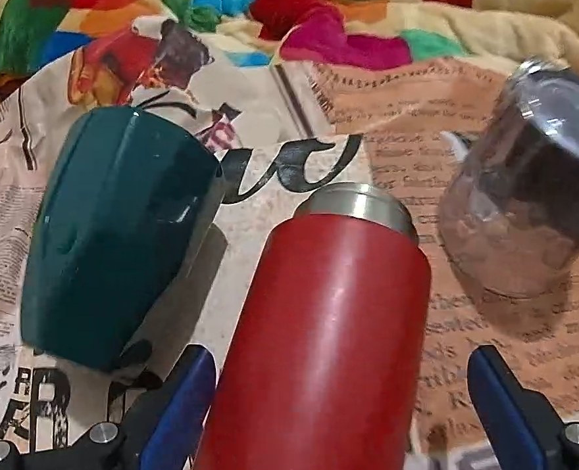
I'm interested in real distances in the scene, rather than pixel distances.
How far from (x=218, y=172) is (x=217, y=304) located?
55 mm

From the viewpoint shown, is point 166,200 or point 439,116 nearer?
point 166,200

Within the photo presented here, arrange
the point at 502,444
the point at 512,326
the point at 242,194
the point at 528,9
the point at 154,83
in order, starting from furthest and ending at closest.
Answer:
the point at 528,9
the point at 154,83
the point at 242,194
the point at 512,326
the point at 502,444

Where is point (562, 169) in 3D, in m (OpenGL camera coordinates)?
(0.090, 0.023, -0.112)

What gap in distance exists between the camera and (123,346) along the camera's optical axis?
12.4 cm

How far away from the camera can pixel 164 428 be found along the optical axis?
77 millimetres

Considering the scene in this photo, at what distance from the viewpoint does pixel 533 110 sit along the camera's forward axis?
11.6 cm

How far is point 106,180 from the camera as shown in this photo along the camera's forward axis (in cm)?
12.2

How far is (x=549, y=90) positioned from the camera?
0.121 meters

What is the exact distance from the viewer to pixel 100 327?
0.118 m

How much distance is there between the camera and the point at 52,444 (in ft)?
0.438

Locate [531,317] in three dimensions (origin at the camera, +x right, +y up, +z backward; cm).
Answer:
(10.8, -3.7, -15.7)

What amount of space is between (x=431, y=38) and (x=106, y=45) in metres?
0.388

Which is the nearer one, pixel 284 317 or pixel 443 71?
pixel 284 317

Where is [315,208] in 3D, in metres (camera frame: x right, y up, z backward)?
(0.008, 0.008, -0.130)

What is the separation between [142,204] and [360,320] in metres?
0.077

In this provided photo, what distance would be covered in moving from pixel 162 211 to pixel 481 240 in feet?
0.410

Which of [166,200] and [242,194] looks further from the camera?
[242,194]

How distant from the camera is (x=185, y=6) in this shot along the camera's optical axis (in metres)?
0.508

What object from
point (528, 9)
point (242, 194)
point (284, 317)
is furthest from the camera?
point (528, 9)

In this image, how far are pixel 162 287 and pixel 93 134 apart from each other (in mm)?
61

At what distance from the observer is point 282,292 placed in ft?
0.364

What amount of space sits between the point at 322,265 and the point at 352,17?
0.487 meters
